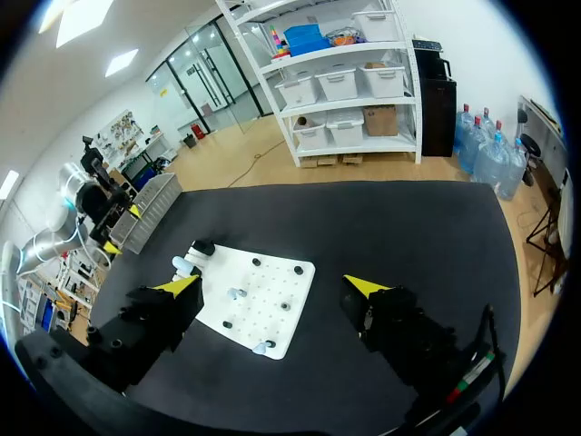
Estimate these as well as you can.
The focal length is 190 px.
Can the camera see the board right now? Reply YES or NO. YES.
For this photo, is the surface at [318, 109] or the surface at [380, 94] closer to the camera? The surface at [380, 94] is in front.
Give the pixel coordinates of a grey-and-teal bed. This image doesn't seem to have a grey-and-teal bed in it.
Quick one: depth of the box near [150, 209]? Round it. 0.6 m from the camera.
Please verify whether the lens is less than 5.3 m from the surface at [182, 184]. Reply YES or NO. YES.
